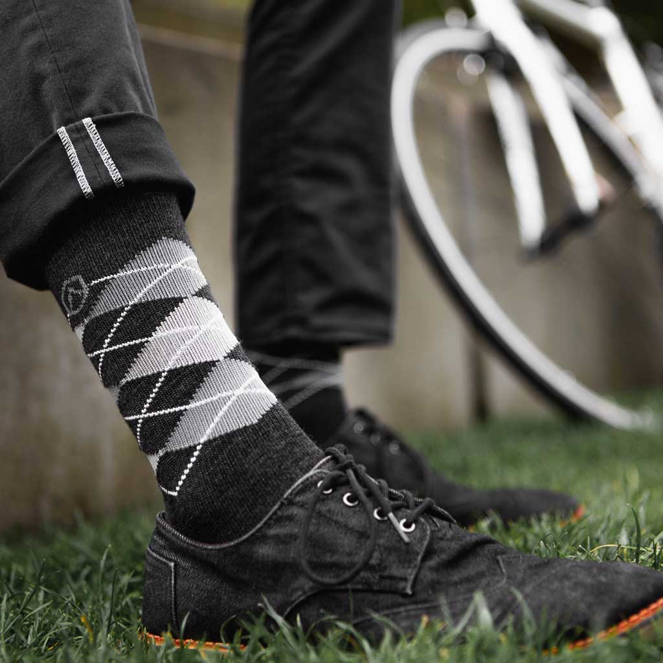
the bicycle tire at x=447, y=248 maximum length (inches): 22.3
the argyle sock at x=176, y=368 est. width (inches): 3.4
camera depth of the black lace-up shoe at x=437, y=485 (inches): 39.0
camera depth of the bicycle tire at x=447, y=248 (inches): 58.0
